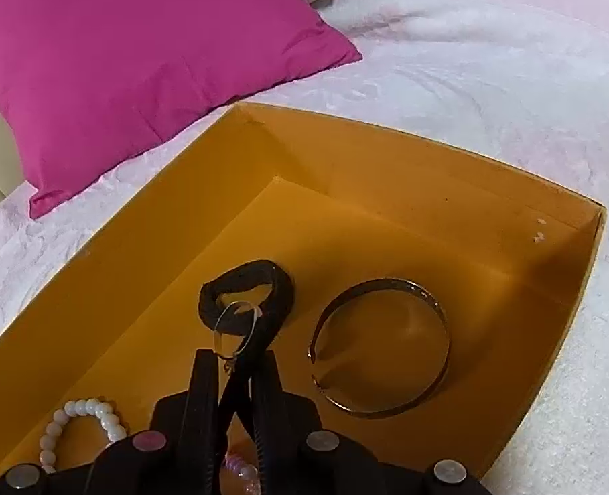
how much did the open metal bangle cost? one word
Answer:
Unknown
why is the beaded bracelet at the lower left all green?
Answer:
It isn't green, the beads on that bracelet are whitish.
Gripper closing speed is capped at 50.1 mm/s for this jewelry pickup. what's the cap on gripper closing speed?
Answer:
The gripper closing speed is capped at 50.1 mm/s.
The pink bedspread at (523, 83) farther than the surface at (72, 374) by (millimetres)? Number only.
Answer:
91
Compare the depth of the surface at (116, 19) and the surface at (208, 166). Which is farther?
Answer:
surface at (116, 19)
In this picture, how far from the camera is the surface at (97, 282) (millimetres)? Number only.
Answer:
200
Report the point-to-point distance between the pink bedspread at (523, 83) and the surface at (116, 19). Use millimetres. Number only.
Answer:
384
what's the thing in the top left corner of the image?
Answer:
It's a bright pink pillow or cushion.
